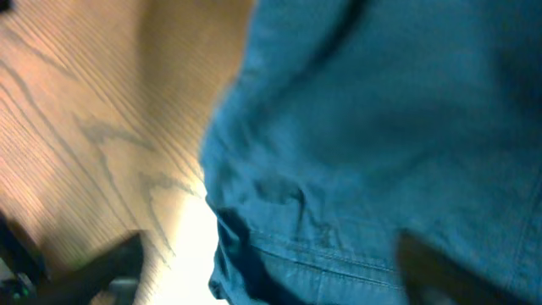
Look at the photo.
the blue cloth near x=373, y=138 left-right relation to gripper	right
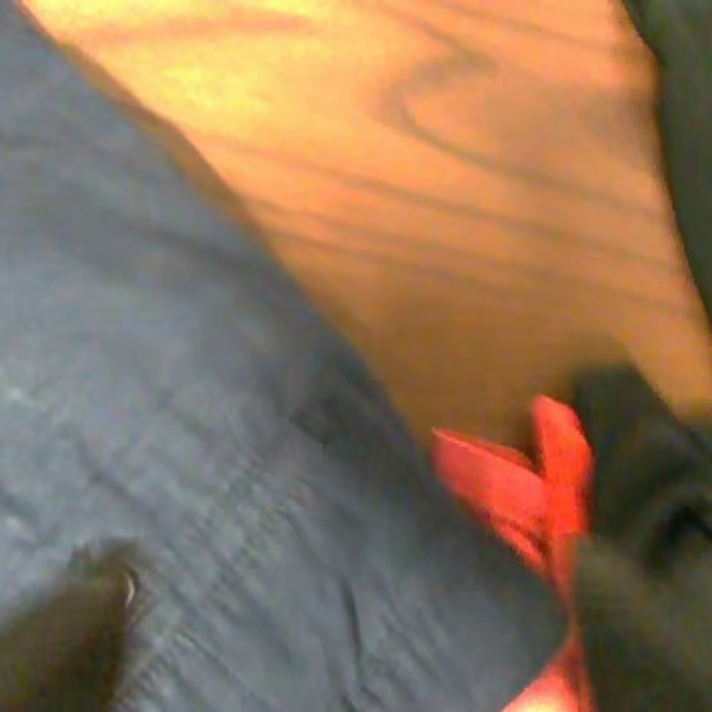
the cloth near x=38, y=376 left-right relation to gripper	left
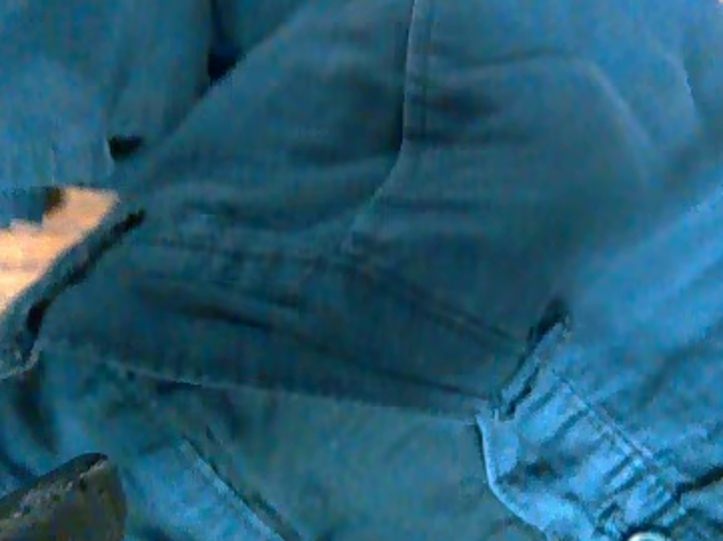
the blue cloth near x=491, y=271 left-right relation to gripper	right
